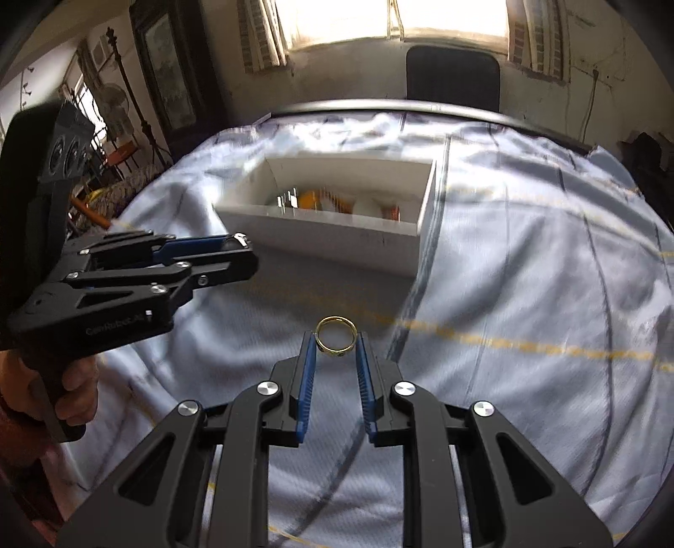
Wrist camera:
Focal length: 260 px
Query: Report the depth value at the spot at pixel column 363, row 166.
Result: 0.230 m
Query: At what distance from the camera does the spot at pixel column 151, row 254 appear?
Result: 0.137 m
Query: What's the distance to the spot at pixel column 431, row 131 from the camera position?
Result: 0.350 m
Query: Can you tell how far the spot at pixel column 316, row 342 is from the camera?
Result: 0.123 m
Query: How far off is the spot at pixel column 128, row 227 from whoever took this picture?
Result: 0.312 m
